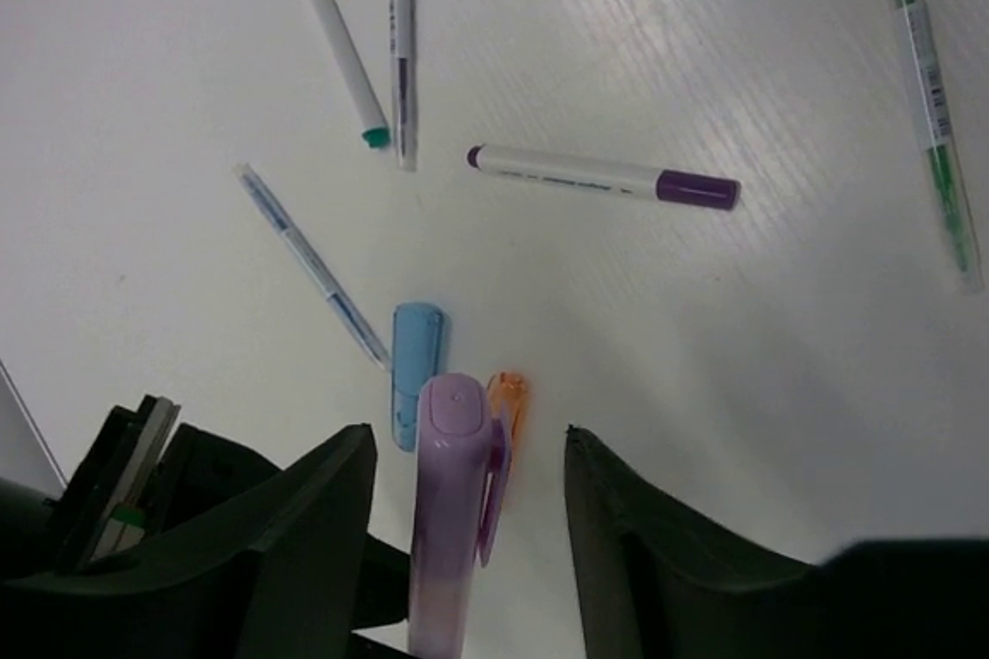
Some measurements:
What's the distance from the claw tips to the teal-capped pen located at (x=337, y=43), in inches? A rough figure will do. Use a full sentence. The straight-line distance between the gripper tips and the teal-capped pen located at (x=337, y=43) is 11 in.
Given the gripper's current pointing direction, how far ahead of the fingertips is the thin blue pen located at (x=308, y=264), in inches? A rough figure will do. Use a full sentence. The approach depth from the fingertips to the thin blue pen located at (x=308, y=264) is about 8 in.
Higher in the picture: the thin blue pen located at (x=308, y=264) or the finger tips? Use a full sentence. In the picture, the thin blue pen located at (x=308, y=264) appears higher than the finger tips.
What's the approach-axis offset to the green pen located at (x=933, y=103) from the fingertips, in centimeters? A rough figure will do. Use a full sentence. Only counting the approach direction, the green pen located at (x=933, y=103) is forward of the fingertip plane by 13 cm.
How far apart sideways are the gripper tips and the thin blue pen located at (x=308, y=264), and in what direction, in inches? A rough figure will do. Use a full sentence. Laterally, the thin blue pen located at (x=308, y=264) lies away from the gripper tips by 4 in left.
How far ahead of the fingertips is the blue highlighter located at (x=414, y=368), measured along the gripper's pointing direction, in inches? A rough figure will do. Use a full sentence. Projected onto the approach axis, the distance from the fingertips to the blue highlighter located at (x=414, y=368) comes to 6 in.
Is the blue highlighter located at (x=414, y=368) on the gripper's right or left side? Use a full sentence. The side of the gripper that the blue highlighter located at (x=414, y=368) is on is the left.
